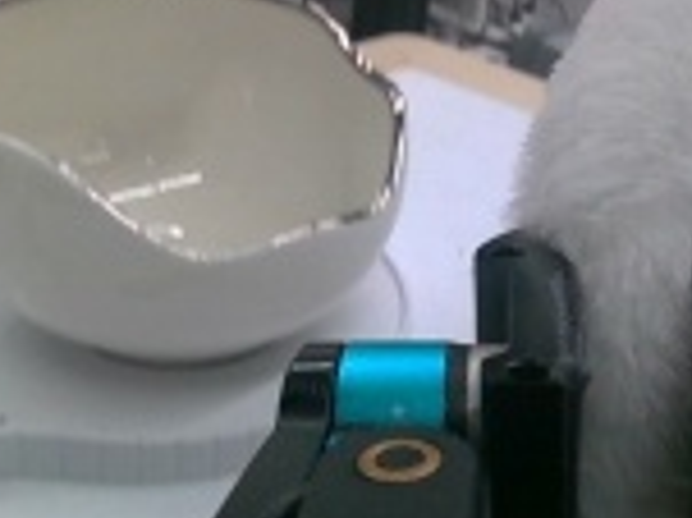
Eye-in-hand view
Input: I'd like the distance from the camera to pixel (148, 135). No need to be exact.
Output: In camera coordinates, pixel (148, 135) has a depth of 35 centimetres.
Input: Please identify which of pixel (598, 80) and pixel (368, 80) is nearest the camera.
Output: Looking at pixel (598, 80) and pixel (368, 80), the camera sits closer to pixel (598, 80).
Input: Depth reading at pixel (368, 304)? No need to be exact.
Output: From the lens, pixel (368, 304) is about 36 centimetres away.
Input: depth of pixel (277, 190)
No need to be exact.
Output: The photo places pixel (277, 190) at a depth of 36 centimetres.
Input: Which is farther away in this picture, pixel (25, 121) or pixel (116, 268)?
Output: Of pixel (25, 121) and pixel (116, 268), the more distant from the viewpoint is pixel (25, 121).
